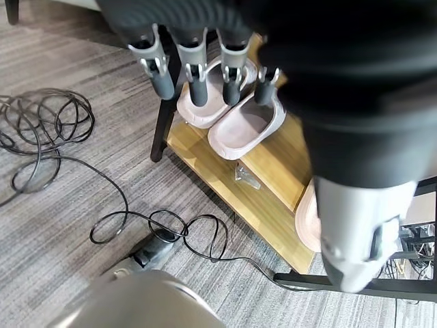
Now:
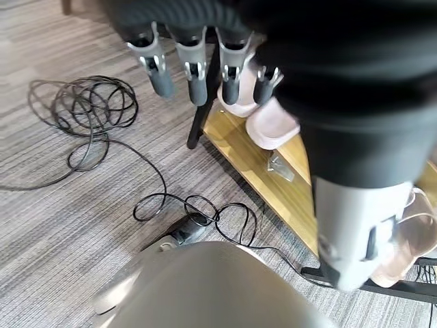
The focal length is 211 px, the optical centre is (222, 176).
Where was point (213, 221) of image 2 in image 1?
[181, 236]
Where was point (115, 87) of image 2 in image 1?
[68, 99]
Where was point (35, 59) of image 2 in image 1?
out of view
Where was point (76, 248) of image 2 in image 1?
[23, 280]
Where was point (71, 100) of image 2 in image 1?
[16, 115]
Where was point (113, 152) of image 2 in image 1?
[66, 170]
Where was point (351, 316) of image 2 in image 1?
[324, 317]
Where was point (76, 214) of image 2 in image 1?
[22, 242]
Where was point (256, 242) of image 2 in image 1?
[227, 253]
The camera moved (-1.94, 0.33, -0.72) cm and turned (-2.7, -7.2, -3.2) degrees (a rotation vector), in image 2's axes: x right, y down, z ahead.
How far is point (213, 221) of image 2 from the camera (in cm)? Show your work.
In image 1: (181, 236)
Lens distortion: small
Corrected for the turn = (181, 236) rotated by (2.7, 7.2, 3.2) degrees = (205, 223)
Disparity in x = 205 - 213 = -8 px, too small to triangulate
Depth ~ 65.2 cm
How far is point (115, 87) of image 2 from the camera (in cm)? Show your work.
In image 1: (68, 99)
Lens distortion: small
Corrected for the turn = (68, 99) rotated by (2.7, 7.2, 3.2) degrees = (107, 87)
Disparity in x = 107 - 115 = -8 px, too small to triangulate
Depth ~ 66.4 cm
